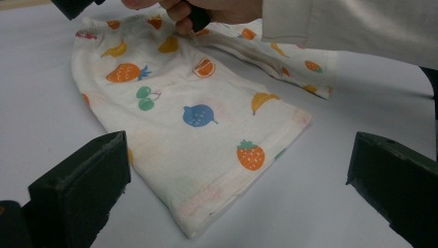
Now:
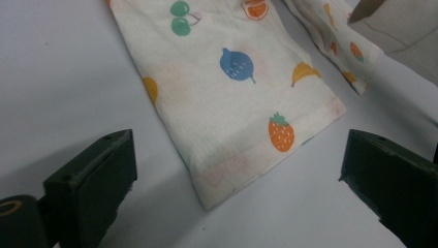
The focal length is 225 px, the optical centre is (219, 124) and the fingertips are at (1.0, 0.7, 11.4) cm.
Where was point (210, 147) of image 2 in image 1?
[184, 184]
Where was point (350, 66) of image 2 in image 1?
[307, 80]
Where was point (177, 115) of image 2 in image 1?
[151, 168]
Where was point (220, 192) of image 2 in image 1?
[197, 219]
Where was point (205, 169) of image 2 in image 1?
[180, 204]
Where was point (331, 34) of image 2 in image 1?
[279, 62]
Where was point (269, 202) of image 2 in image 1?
[253, 217]
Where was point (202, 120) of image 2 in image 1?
[174, 165]
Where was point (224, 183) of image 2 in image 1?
[200, 210]
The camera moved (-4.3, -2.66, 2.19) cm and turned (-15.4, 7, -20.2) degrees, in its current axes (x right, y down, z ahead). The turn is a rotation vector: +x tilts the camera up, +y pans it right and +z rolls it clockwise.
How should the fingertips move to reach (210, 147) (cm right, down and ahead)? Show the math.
Match in image 1: (184, 184)
Lens distortion: small
With the camera's turn undone = (184, 184) rotated by (15.4, -7, 20.2) degrees = (149, 104)
Shift in x = 149 - 210 = -61 px
Pixels from centre = 149 - 219 = -70 px
Depth = (focal length * move right - pixels from centre * move ahead) / shift = (225 * (-4.3) - (-70) * 2.19) / (-61) = (-967.5 - (-153.3)) / (-61) = -814.2 / (-61) = 13.3 cm
Right of the camera = (x - centre x) * depth / focal length = (210 - 219) * 13.3 / 225 = -0.5 cm
Down from the camera = (y - centre y) * depth / focal length = (147 - 124) * 13.3 / 225 = 1.4 cm
Offset = (right, down, depth) - fingertips = (-0.5, 1.4, 13.3) - (1.0, 0.7, 11.4) = (-1.5, 0.7, 1.9) cm
Between the fingers? no
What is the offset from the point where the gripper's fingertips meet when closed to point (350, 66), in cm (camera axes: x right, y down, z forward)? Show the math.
Match in image 1: (307, 80)
Lens distortion: small
With the camera's turn undone = (307, 80) rotated by (15.4, -7, 20.2) degrees = (303, 48)
Shift in x = 303 - 350 = -47 px
Pixels from centre = 303 - 219 = 84 px
Depth = (focal length * move right - pixels from centre * move ahead) / shift = (225 * (-4.3) - 84 * 2.19) / (-47) = (-967.5 - 183.96) / (-47) = -1151.46 / (-47) = 24.5 cm
Right of the camera: about 14.5 cm
Down from the camera: about -6.3 cm
Offset = (right, down, depth) - fingertips = (14.5, -6.3, 24.5) - (1.0, 0.7, 11.4) = (13.5, -7.0, 13.1) cm
Between the fingers? no
